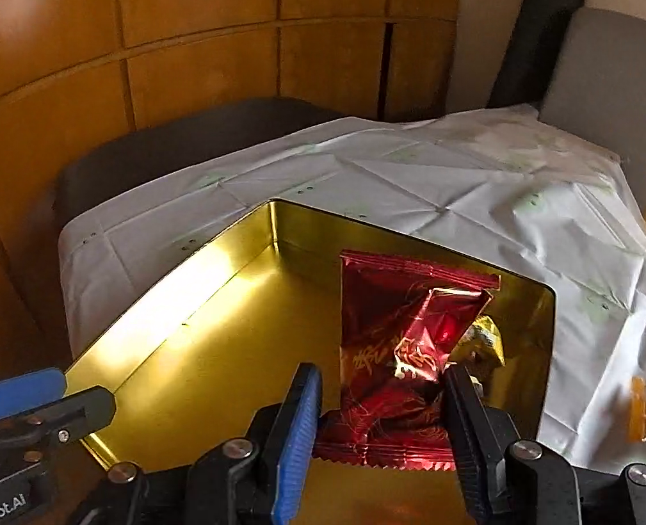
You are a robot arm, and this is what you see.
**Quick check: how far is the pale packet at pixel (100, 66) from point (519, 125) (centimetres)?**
Not in the image

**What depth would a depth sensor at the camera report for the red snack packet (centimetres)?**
Roughly 11.2 centimeters

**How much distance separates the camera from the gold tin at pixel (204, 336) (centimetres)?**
Roughly 31.3 centimeters

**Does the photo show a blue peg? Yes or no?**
No

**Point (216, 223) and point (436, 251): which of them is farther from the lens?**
Point (216, 223)

